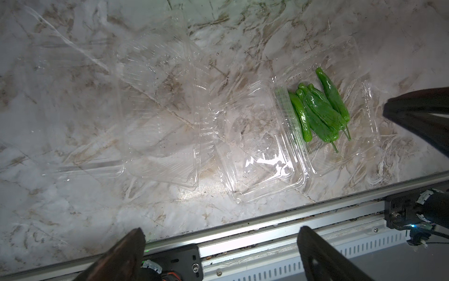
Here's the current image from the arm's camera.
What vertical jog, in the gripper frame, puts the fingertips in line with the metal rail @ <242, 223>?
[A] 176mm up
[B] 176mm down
[B]
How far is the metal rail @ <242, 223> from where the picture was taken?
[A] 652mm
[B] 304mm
[B]
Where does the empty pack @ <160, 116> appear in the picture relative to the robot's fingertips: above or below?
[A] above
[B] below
[A]
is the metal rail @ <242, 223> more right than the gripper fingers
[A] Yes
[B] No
[A]
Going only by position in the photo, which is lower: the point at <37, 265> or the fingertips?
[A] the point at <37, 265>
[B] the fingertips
[A]
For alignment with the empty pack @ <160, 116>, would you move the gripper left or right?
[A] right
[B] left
[B]
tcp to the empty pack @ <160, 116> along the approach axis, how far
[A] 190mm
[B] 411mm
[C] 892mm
[A]
